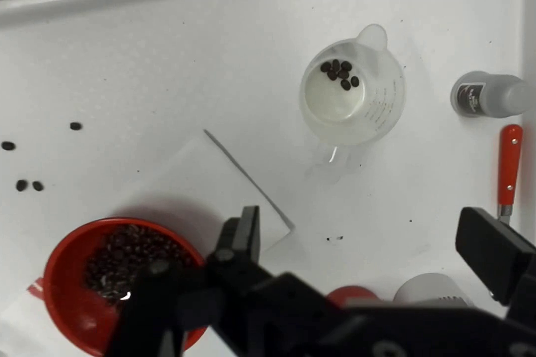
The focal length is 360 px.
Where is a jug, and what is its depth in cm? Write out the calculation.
Location: (384, 111)
Edge pixels: (303, 117), (402, 67)
Size in pixels = √((402 - 303)² + (117 - 67)²) = 111 px
Actual size ≈ 10.3 cm
Depth = focal length × actual size / size in pixels = 360 × 10.3 / 111 = 33.4 cm
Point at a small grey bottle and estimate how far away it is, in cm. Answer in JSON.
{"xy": [496, 95], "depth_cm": 30.1}
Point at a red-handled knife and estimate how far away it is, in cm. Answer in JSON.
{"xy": [510, 156], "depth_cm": 37.3}
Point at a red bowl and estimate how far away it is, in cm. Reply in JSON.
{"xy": [58, 282], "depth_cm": 35.0}
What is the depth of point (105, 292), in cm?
37.8
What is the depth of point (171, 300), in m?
0.095
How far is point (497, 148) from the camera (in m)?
0.382
